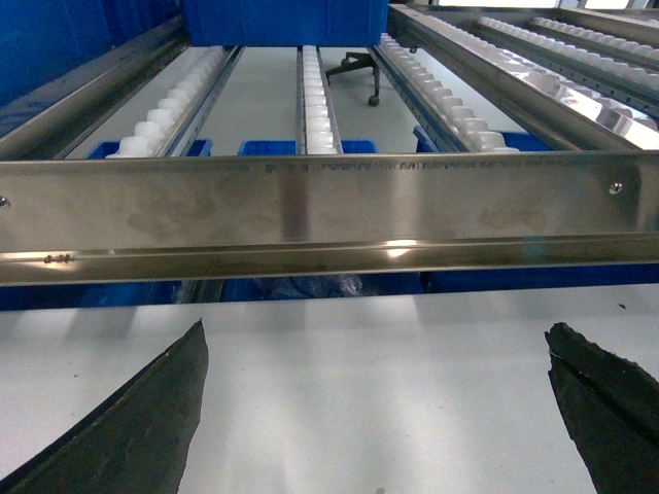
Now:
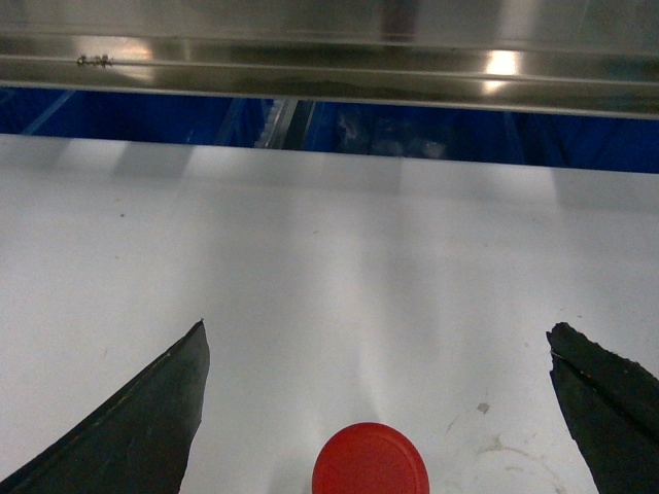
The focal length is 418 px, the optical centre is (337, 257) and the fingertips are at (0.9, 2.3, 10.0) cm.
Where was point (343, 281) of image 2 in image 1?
[266, 406]
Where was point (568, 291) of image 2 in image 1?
[432, 389]
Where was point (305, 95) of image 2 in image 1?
[224, 274]
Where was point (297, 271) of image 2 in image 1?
[229, 403]
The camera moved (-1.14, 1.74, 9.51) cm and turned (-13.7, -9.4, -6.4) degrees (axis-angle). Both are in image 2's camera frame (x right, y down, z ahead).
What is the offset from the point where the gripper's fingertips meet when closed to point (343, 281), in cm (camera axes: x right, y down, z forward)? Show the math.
Same point in image 1: (266, 406)
Lens distortion: small, but there's too little parallax to triangulate reliably
Depth by eye ≈ 25.3 cm
Right of the camera = (x − centre x) × depth ÷ focal length = (343 − 337) × 25.3 ÷ 418 = 0.4 cm
Down from the camera = (y − centre y) × depth ÷ focal length = (281 − 257) × 25.3 ÷ 418 = 1.5 cm
From the fingertips = (right, down, depth) − fingertips = (0.4, 1.5, 25.3) − (0.9, 2.3, 10.0) = (-0.5, -0.8, 15.3) cm
Between the fingers? no
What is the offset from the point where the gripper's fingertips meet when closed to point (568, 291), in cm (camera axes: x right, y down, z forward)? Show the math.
Same point in image 1: (432, 389)
Lens distortion: small
Without the rotation = (432, 389) rotated by (13.7, 9.4, 6.4) degrees = (491, 302)
Parallax in x = 491 − 568 = -77 px
Pixels from centre = 491 − 337 = 154 px
Depth = (focal length × move right − pixels from centre × move ahead) ÷ parallax = (418 × (-1.14) − 154 × 9.51) ÷ (-77) = (-476.52 − 1464.54) ÷ (-77) = -1941.06 ÷ (-77) = 25.2 cm
Right of the camera ≈ 14.1 cm
Down from the camera ≈ 2.1 cm
From the fingertips = (right, down, depth) − fingertips = (14.1, 2.1, 25.2) − (0.9, 2.3, 10.0) = (13.2, -0.2, 15.2) cm
Between the fingers? no
